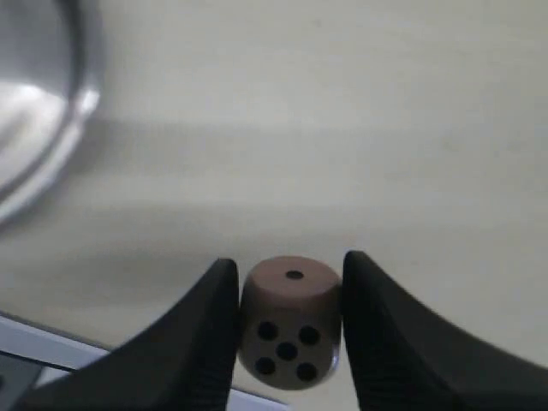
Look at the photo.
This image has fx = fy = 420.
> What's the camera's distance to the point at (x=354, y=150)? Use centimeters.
Roughly 27.0 cm
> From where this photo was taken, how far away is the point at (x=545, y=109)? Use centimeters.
Roughly 31.2 cm
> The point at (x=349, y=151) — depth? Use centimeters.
Roughly 26.9 cm
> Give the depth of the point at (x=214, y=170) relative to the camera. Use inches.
Roughly 9.7 in
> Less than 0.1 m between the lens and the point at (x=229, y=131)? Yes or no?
No
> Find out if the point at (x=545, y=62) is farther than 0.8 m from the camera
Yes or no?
No
